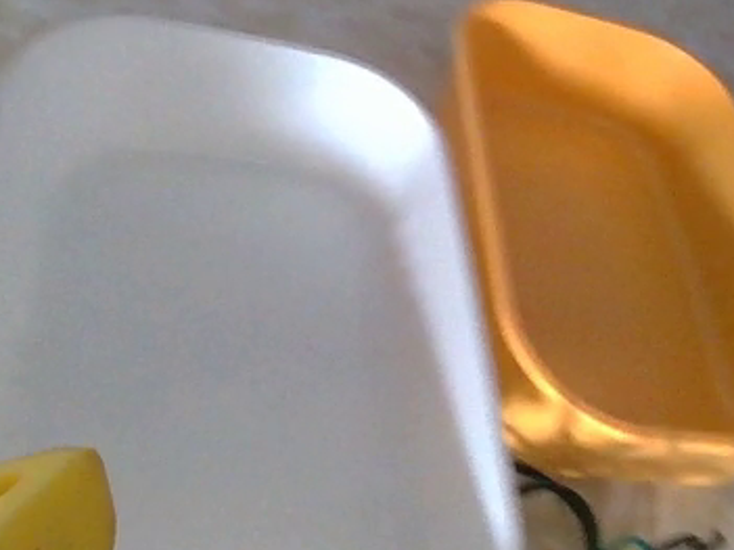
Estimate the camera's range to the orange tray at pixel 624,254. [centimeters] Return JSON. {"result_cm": 41.8}
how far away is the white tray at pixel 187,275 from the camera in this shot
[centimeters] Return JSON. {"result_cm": 33.4}
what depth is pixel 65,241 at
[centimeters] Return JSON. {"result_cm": 32.5}
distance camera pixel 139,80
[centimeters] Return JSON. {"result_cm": 33.6}
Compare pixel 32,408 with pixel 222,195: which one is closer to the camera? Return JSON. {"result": "pixel 32,408"}
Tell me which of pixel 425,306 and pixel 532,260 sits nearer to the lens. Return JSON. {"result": "pixel 425,306"}
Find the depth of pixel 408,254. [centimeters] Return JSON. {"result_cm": 34.6}
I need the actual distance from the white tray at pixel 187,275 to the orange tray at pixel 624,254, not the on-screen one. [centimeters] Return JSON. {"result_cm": 22.0}
